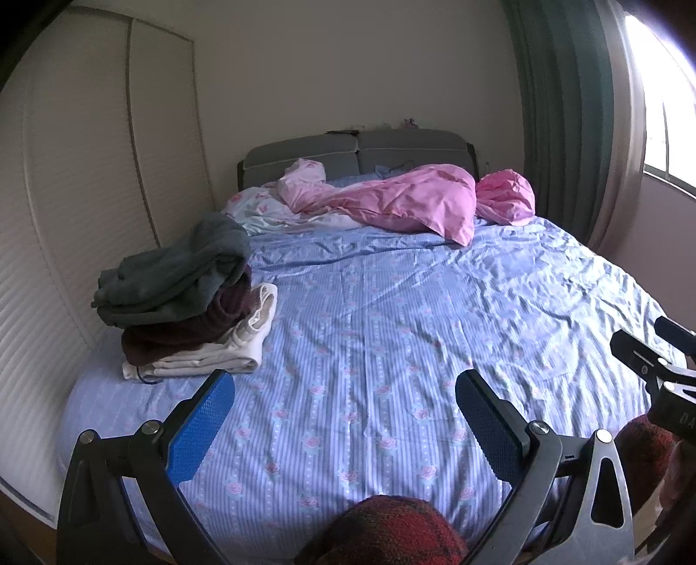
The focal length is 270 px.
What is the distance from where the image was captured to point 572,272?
570mm

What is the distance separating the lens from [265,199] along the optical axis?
116.5 cm

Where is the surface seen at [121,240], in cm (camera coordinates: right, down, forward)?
(-127.4, -31.3, 111.1)

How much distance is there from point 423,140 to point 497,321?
181.7 centimetres

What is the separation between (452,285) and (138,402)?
722 mm

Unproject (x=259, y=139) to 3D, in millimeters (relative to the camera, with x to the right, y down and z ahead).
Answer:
(-714, -1303, 1891)

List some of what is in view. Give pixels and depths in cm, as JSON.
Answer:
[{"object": "bed", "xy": [391, 330], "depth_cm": 48.7}]

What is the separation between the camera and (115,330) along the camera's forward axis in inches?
21.92

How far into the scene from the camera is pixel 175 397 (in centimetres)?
39.1

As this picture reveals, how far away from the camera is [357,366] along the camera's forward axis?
42.8cm

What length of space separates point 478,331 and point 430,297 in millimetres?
132

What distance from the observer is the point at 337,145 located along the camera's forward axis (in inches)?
70.29

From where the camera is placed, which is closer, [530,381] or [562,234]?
[530,381]

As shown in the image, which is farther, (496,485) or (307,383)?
(307,383)

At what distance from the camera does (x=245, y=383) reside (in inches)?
16.34

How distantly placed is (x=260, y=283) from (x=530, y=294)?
66.7 cm

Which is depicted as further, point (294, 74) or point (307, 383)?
point (294, 74)

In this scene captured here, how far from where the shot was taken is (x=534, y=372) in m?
0.36
